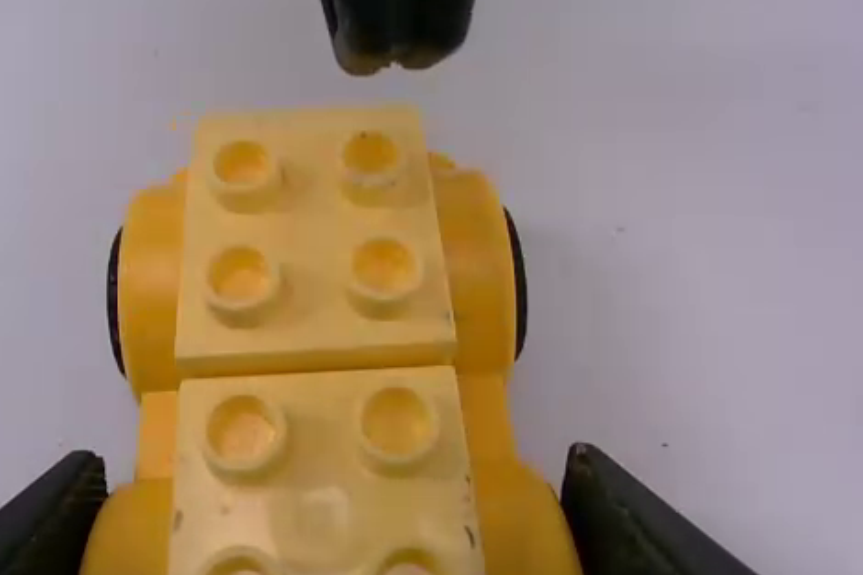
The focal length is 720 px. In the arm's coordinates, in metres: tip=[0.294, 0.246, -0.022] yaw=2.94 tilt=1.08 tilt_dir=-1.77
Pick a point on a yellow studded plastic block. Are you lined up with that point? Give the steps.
Yellow studded plastic block: at (325, 539)
Going straight down, the gripper lands at: (330, 491)
Error right in the picture: about -0.001 m
Error up in the picture: about -0.010 m
Picture right, in the arm's axes = (cos(yaw), sin(yaw)) = (cos(2.94), sin(2.94)) = (-0.980, 0.200)
Picture up, in the arm's axes = (-sin(yaw), cos(yaw)) = (-0.200, -0.980)
Move = error right * picture right + error up * picture up = -0.001 * (-0.980, 0.200) + (-0.010) * (-0.200, -0.980) = (0.003, 0.010) m
New position = tip + move = (0.294, 0.246) + (0.003, 0.010) = (0.297, 0.256) m
Distance to move = sqrt(0.003^2 + 0.010^2) = 0.010 m
Lined up (within 0.02 m)? 0.010 < 0.02, so yes
